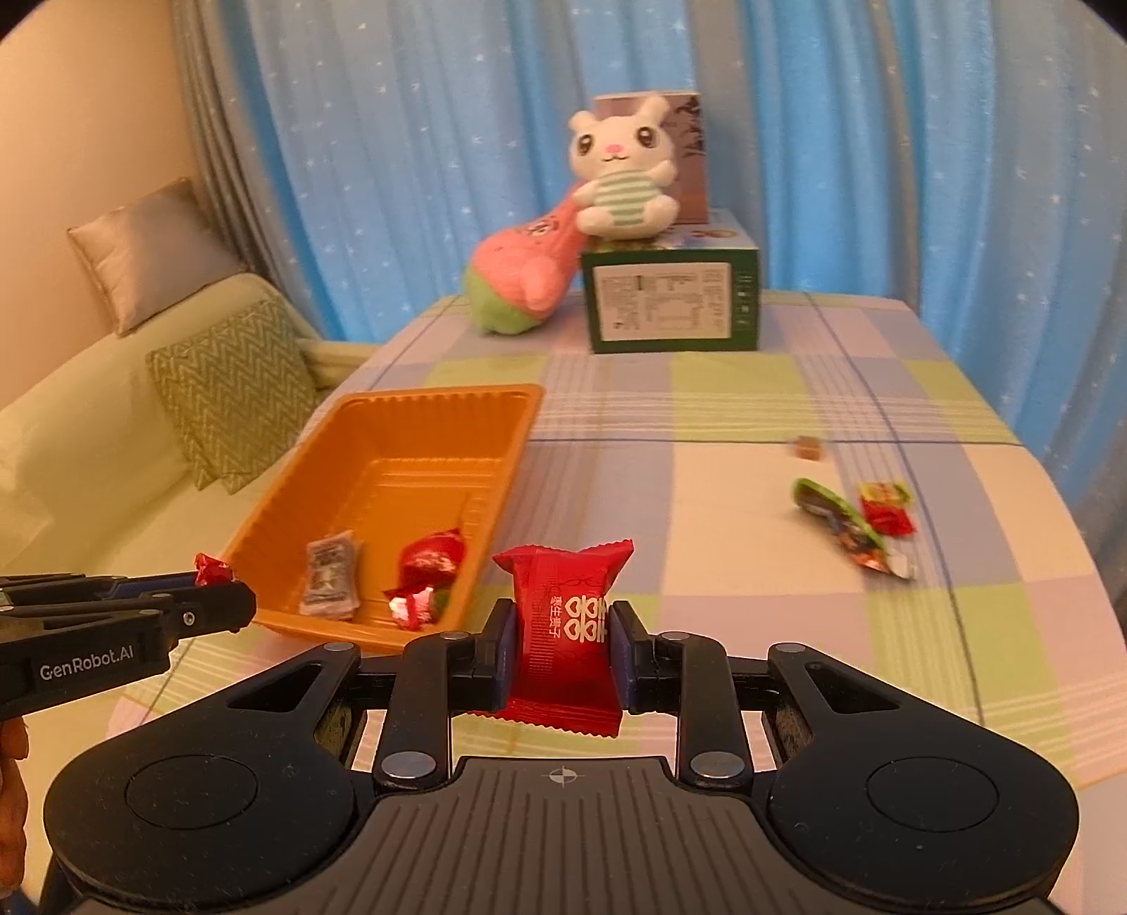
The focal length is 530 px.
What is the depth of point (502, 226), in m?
0.96
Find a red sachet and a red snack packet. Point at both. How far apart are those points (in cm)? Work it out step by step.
Red sachet: pixel (561, 678), depth ≈ 13.2 cm
Red snack packet: pixel (209, 570), depth ≈ 18.5 cm
Difference in the image plane ≈ 14.9 cm
Depth difference = 18.5 − 13.2 = 5.3 cm
Straight-line distance = √(difference in the image plane² + depth difference²) = √(14.9² + 5.3²) = 15.8 cm
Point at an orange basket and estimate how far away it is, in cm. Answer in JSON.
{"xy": [393, 468], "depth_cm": 50.7}
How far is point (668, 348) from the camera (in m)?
0.61
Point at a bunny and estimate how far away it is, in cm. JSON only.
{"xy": [624, 157], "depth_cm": 51.4}
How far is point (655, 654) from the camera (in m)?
0.10
